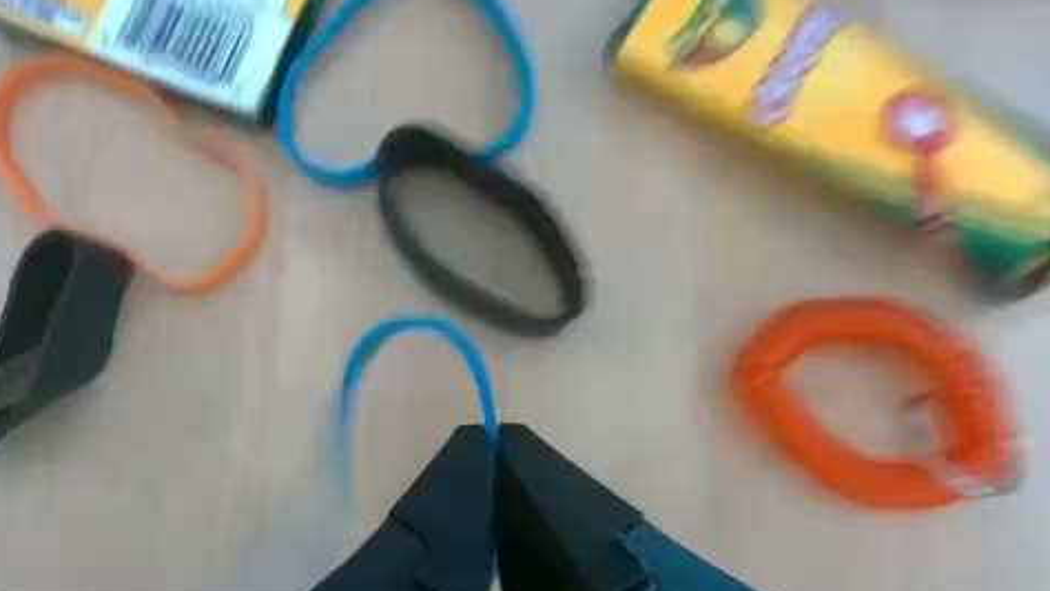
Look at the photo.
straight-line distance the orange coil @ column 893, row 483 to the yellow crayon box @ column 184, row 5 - 0.187 metres
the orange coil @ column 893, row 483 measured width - 0.055 metres
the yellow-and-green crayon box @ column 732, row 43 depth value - 0.155 metres
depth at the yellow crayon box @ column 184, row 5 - 0.161 metres
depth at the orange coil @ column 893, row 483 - 0.150 metres
